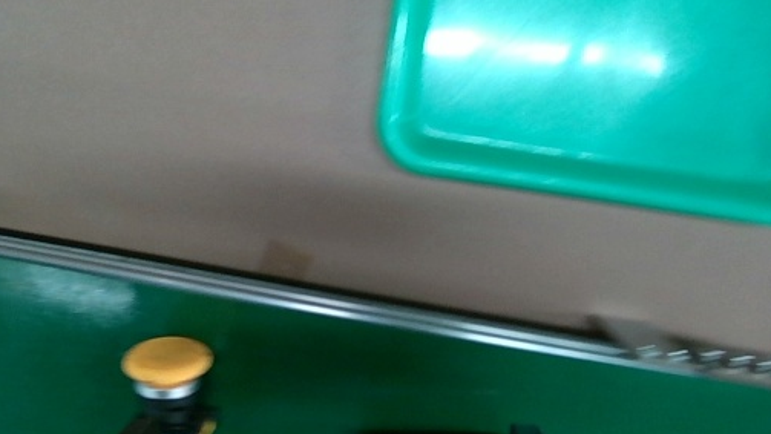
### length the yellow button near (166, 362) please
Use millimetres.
Roughly 43 millimetres at its longest.

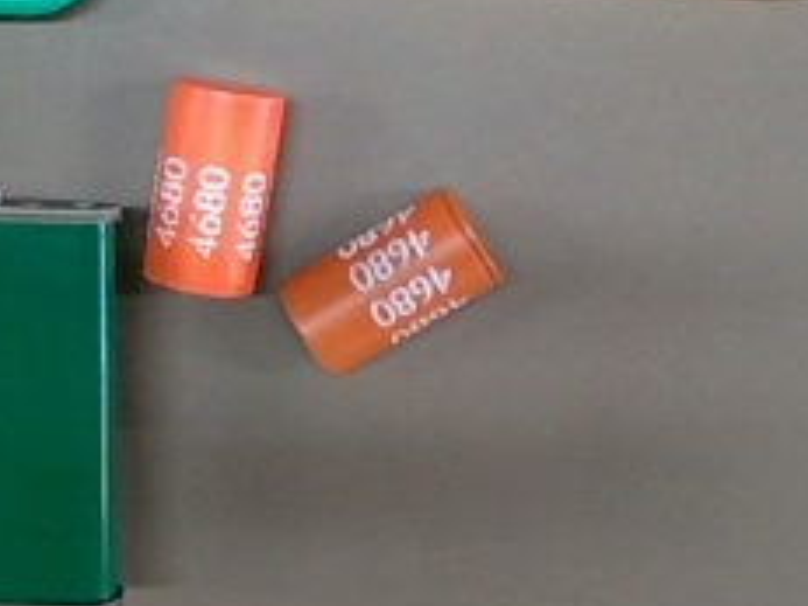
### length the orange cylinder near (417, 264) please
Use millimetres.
Roughly 80 millimetres at its longest.

